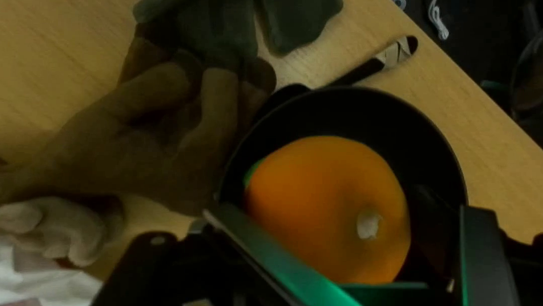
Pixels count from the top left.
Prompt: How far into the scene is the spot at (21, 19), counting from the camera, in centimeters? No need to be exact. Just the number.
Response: 26

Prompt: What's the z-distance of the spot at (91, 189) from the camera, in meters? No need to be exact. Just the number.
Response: 0.23

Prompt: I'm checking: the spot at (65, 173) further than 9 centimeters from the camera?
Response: Yes.

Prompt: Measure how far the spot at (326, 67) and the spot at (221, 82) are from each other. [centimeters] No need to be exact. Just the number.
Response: 10

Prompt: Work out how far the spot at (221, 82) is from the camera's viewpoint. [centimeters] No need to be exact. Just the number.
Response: 25

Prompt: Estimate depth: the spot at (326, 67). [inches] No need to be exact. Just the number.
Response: 12

